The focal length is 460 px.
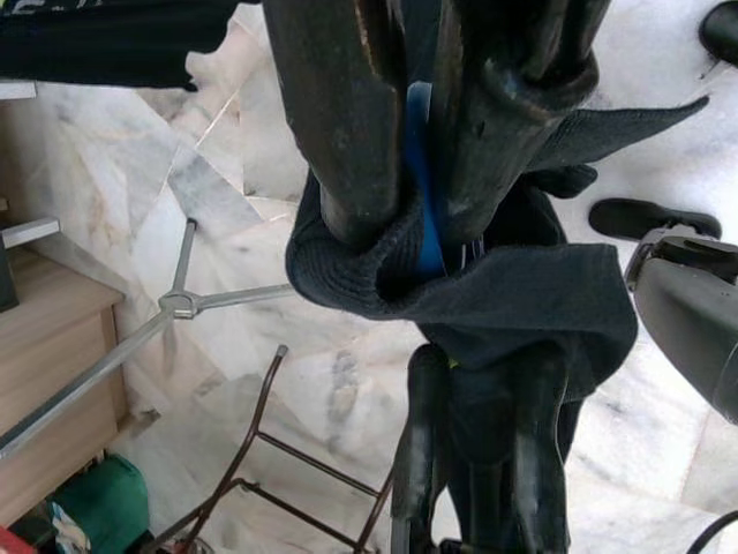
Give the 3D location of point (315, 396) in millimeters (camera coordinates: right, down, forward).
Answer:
(-145, 303, 1223)

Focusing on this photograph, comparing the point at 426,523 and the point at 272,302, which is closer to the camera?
the point at 426,523

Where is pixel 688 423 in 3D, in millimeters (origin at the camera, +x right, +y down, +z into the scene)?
(586, 257, 830)

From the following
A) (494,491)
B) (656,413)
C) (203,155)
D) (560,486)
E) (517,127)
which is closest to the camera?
(517,127)

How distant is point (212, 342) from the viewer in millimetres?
1251

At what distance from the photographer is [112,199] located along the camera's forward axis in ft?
3.699

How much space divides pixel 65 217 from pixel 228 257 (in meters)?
0.502

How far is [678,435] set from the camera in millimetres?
846

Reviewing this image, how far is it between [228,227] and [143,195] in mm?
235

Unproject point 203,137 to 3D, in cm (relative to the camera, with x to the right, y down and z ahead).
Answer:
(-35.9, -31.4, 98.3)

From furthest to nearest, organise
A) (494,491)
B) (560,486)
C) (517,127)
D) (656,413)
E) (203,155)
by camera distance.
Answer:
1. (203,155)
2. (656,413)
3. (494,491)
4. (560,486)
5. (517,127)

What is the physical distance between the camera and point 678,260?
1.247 ft

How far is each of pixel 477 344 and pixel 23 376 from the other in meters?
1.317

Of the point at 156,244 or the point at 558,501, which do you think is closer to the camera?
the point at 558,501

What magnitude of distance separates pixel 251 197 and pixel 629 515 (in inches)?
41.73

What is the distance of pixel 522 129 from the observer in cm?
6.1

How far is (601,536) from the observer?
1.011 meters

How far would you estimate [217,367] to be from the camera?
129.0cm

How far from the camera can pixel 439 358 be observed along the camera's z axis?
0.177m

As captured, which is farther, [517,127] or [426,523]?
[426,523]

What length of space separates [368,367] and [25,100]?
1045 millimetres

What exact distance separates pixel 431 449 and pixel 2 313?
1.341 meters

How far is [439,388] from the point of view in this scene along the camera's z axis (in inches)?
7.06
